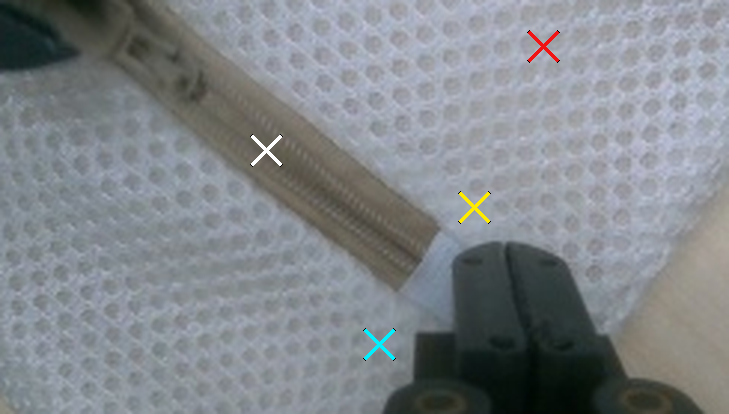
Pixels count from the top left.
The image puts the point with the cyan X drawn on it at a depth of 0.105 m.
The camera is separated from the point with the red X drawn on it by 0.103 m.
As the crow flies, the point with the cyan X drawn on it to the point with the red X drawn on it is 0.055 m.
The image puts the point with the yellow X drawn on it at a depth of 0.105 m.
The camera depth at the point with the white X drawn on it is 0.113 m.
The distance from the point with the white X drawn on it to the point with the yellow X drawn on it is 0.036 m.
